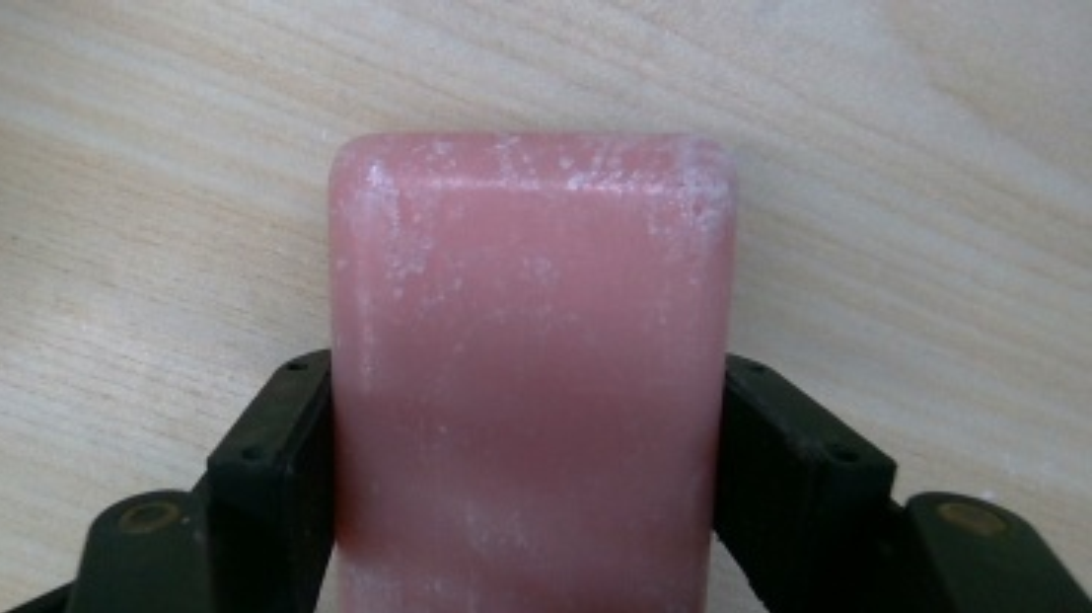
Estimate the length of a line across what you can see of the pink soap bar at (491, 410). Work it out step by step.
Real size ≈ 4.6 cm
Endpoints: (335, 410), (717, 410)
Apparent size = 717 - 335 = 382 px
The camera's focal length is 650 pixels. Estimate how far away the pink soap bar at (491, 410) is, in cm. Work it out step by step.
Distance from the camera = focal length · real size / apparent size = 650 · 4.6 / 382 = 7.8 cm
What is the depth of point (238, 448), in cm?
7.0
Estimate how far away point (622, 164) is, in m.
0.07
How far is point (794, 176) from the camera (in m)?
0.10
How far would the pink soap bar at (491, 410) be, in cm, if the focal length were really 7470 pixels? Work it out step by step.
Distance from the camera = focal length · real size / apparent size = 7470 · 4.6 / 382 = 90.0 cm
